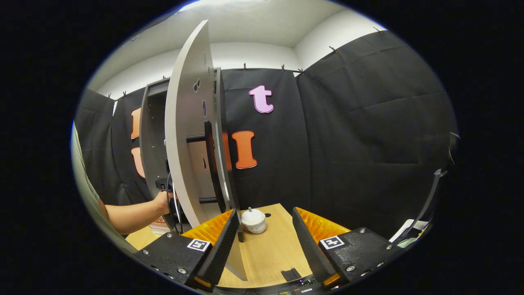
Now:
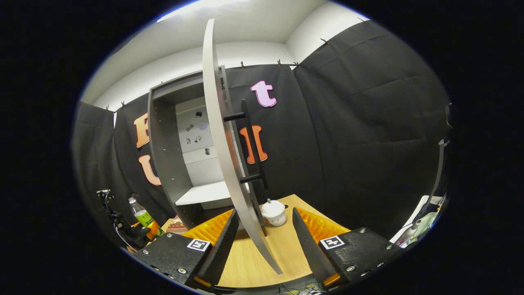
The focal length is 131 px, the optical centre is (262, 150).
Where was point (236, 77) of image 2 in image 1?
[236, 79]
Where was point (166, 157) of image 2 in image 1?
[152, 154]
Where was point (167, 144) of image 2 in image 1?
[156, 141]
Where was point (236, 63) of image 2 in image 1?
[239, 64]
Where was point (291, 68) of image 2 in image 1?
[294, 74]
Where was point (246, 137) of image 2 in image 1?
[237, 142]
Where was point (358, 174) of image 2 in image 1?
[346, 191]
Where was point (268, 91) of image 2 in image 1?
[267, 96]
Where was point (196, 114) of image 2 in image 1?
hidden
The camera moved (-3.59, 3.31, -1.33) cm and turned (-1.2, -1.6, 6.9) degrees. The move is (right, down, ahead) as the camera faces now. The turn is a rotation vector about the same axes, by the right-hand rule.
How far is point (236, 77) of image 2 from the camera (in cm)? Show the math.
Same point in image 1: (236, 79)
Lens distortion: too large to triangulate
Depth by eye ≈ 69.8 cm
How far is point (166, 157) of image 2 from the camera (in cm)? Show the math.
Same point in image 1: (152, 154)
Lens distortion: too large to triangulate
Depth by eye ≈ 41.4 cm
